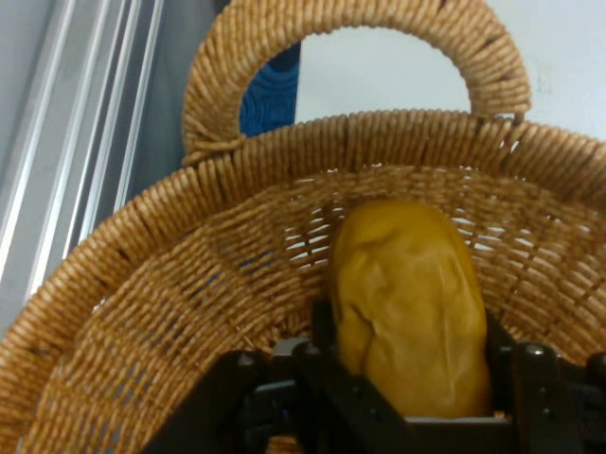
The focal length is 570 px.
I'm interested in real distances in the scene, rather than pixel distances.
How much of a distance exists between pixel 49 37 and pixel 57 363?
0.978 feet

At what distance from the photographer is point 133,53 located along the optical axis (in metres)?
0.43

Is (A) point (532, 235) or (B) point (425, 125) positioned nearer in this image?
(B) point (425, 125)

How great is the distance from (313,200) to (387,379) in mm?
78

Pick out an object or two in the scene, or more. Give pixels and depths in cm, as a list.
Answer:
- yellow-brown potato [408, 303]: 15.1 cm

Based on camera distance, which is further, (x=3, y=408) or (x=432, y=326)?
(x=3, y=408)

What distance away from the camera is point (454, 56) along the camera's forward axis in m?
0.16

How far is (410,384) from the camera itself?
0.14 meters

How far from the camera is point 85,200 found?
361mm

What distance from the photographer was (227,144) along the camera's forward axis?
18.2 cm

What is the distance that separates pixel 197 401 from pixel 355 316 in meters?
0.05

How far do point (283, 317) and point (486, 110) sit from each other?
11.5 cm

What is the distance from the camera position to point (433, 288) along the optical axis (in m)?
0.15

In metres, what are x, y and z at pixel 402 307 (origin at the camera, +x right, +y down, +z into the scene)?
(0.026, 0.022, 0.151)

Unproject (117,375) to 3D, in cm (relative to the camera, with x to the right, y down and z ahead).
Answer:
(-6.7, 5.4, 20.9)

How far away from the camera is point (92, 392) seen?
203mm

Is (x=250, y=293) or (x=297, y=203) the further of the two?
(x=250, y=293)

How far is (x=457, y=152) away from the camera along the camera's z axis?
18.3cm
